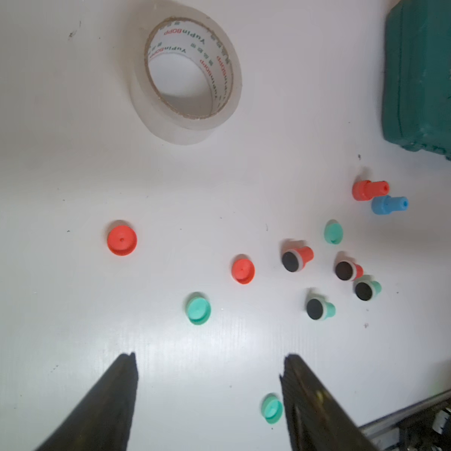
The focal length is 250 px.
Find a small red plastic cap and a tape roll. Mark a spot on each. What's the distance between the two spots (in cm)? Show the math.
Small red plastic cap: at (122, 237), depth ≈ 23.6 cm
Tape roll: at (177, 30), depth ≈ 22.4 cm
Offset across the image ≈ 18.1 cm
Depth offset = 23.6 - 22.4 = 1.2 cm
Distance = √(offset across the image² + depth offset²) = √(18.1² + 1.2²) = 18.1 cm
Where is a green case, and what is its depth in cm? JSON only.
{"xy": [450, 63], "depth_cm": 34.2}
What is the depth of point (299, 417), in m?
0.078
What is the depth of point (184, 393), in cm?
26.1
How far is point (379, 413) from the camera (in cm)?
37.3
